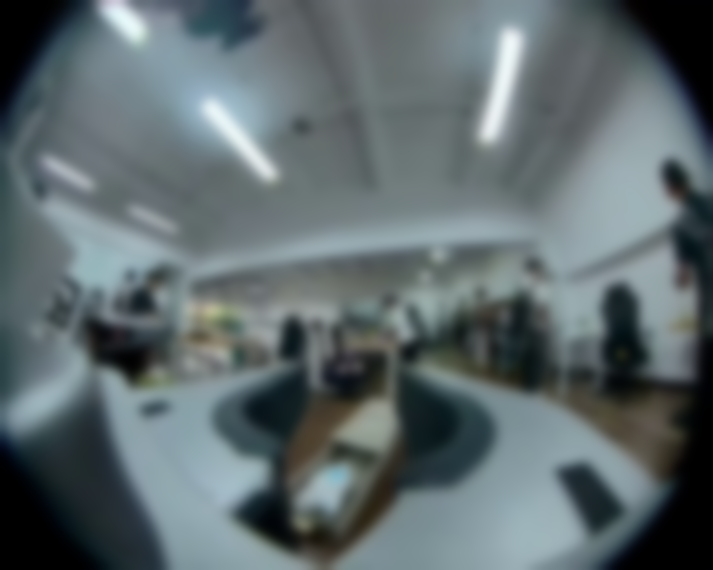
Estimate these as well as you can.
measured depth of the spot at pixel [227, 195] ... 2.96m.
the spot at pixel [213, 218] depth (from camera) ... 3.64m.
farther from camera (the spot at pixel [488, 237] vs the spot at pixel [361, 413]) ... The spot at pixel [488, 237].
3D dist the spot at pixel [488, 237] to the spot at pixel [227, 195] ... 5.09m.
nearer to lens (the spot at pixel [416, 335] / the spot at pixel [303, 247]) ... The spot at pixel [416, 335].
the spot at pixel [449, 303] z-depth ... 5.26m.
